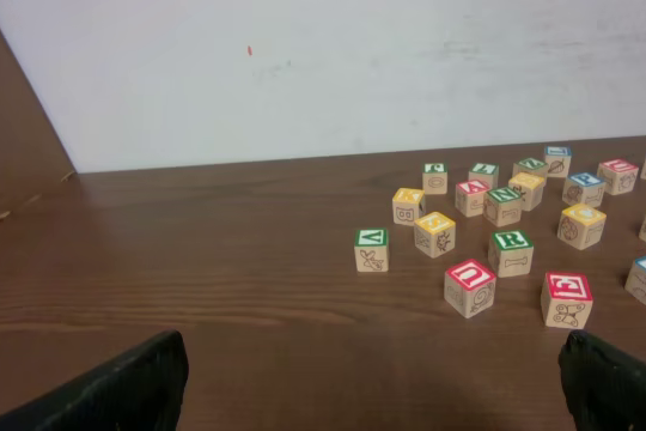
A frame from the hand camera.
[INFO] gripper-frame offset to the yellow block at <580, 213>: right: 203 mm, then down: 90 mm, then forward: 265 mm
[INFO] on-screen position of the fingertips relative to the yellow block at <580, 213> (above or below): below
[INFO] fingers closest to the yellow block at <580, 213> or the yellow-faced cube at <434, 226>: yellow-faced cube
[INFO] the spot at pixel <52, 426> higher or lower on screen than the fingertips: lower
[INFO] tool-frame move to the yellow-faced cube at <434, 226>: right: 62 mm, then down: 103 mm, then forward: 264 mm
